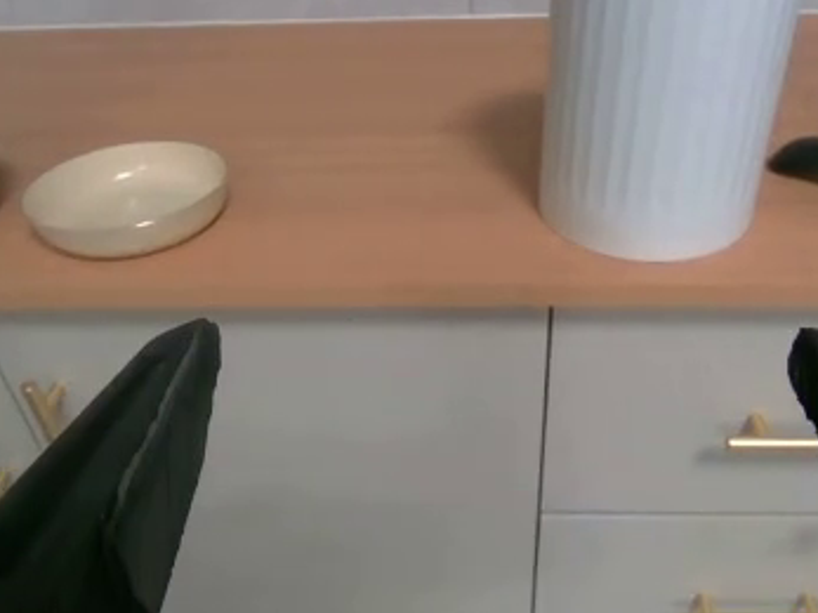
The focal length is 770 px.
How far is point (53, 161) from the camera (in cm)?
62.8
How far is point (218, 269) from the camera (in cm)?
48.7
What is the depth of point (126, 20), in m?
0.943
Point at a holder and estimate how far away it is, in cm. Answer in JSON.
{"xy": [670, 86], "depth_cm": 40.9}
